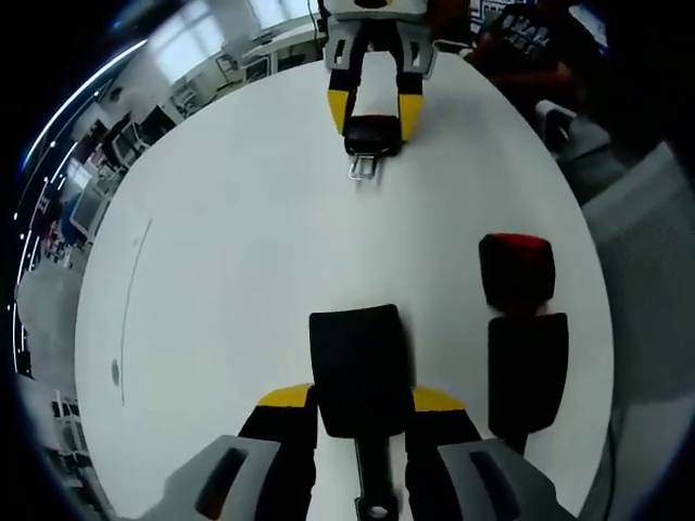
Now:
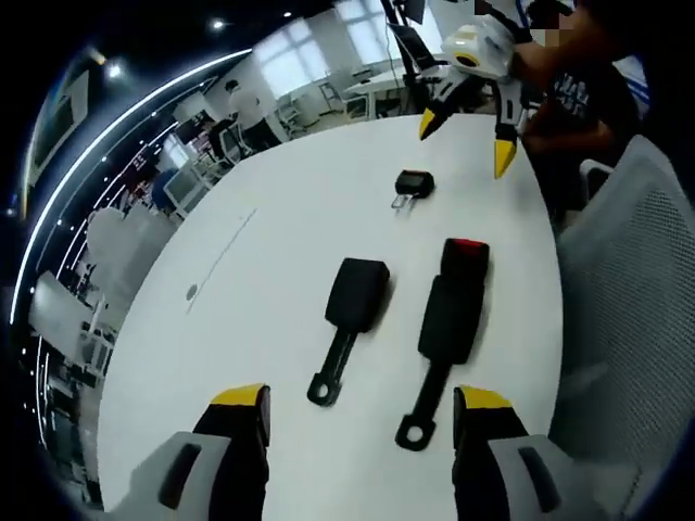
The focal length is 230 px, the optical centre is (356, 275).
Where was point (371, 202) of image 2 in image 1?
[314, 176]
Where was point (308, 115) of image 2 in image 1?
[205, 93]
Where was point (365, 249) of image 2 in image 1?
[331, 267]
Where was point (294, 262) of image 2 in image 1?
[218, 312]
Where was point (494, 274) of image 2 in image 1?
hidden
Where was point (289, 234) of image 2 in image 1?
[196, 261]
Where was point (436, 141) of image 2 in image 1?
[381, 80]
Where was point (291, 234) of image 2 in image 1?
[199, 260]
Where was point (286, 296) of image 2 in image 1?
[229, 379]
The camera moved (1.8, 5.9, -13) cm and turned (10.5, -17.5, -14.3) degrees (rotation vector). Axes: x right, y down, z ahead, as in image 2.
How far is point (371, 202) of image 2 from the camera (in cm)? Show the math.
In image 1: (314, 176)
Lens distortion: too large to triangulate
Estimated depth ≈ 33.7 cm
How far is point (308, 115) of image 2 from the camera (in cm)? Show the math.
In image 1: (205, 93)
Lens distortion: too large to triangulate
Estimated depth ≈ 305.5 cm
